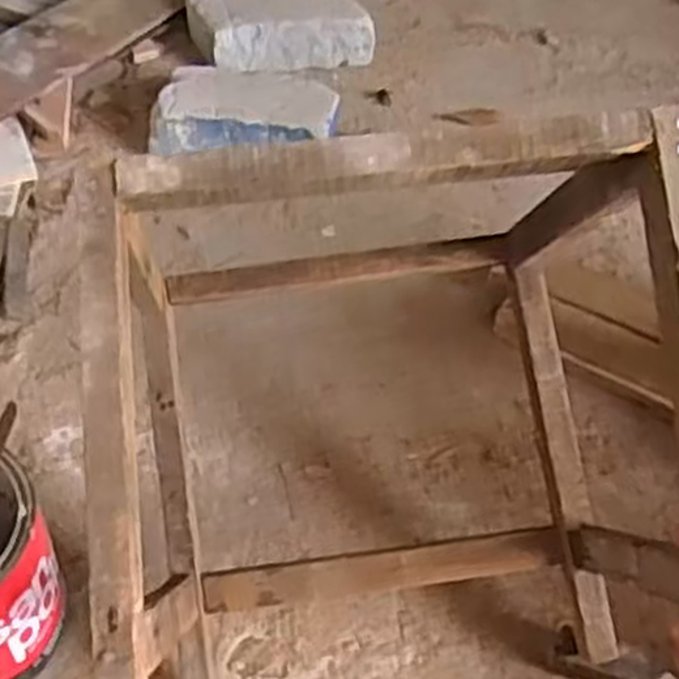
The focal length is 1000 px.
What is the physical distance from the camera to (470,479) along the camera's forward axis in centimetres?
91.8

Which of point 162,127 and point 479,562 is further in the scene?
point 162,127

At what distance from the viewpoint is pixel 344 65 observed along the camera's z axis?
1.300 metres

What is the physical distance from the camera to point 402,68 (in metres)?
1.314

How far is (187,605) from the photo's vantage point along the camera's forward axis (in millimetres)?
693

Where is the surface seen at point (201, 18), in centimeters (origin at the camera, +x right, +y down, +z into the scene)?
(-17.9, -41.5, 128.5)

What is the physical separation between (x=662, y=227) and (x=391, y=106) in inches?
30.68

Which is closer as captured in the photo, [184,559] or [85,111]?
[184,559]

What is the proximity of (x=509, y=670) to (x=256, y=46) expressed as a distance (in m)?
0.817

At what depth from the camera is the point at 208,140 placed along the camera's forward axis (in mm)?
1139

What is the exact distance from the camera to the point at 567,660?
2.581ft

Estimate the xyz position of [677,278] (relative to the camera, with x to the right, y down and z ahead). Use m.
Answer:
(0.169, -0.030, 0.509)

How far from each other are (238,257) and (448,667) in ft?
1.589

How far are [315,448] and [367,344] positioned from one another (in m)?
0.141

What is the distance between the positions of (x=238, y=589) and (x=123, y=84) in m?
0.742

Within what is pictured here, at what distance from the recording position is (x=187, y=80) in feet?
3.768

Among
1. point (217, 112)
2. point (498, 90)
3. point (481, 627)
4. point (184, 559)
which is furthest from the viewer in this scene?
point (498, 90)

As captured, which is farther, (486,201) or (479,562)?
(486,201)

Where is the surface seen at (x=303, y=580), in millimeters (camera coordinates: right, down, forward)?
(-28, 184, 760)

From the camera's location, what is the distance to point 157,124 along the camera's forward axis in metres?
1.142

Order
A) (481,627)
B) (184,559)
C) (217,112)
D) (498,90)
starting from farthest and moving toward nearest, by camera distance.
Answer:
(498,90), (217,112), (481,627), (184,559)

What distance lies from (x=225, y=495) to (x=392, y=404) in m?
0.188

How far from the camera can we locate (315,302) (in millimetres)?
1043
